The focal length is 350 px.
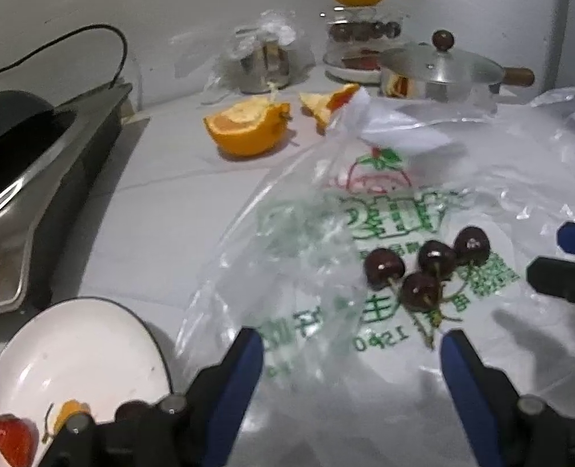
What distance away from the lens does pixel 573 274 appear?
112mm

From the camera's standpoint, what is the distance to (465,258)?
0.22 metres

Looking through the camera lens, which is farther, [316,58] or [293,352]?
[316,58]

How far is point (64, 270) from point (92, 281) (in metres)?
0.05

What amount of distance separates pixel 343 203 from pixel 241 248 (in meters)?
0.09

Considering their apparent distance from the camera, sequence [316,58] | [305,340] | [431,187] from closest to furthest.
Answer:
[305,340] < [431,187] < [316,58]

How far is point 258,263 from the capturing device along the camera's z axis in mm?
233

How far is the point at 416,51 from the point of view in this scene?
1.256 feet

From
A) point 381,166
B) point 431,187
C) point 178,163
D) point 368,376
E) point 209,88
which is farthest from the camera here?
point 209,88

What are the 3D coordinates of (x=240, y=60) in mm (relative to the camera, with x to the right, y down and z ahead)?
(-82, -266, 493)

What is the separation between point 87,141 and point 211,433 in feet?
1.15

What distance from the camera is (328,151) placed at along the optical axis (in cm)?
23.2

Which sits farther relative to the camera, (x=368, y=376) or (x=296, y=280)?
(x=296, y=280)

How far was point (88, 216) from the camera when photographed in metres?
0.36

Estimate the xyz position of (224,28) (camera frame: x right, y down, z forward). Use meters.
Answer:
(-0.124, -0.355, 0.533)

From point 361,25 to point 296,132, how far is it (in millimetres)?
219

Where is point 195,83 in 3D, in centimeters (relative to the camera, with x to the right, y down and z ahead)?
(-17.8, -27.3, 59.0)

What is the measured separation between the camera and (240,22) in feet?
1.74

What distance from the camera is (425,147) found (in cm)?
23.3

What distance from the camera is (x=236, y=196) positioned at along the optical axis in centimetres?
33.3

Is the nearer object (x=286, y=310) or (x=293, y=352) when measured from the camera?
(x=293, y=352)

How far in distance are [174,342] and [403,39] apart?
1.655 ft

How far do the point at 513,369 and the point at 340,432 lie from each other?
0.360 feet
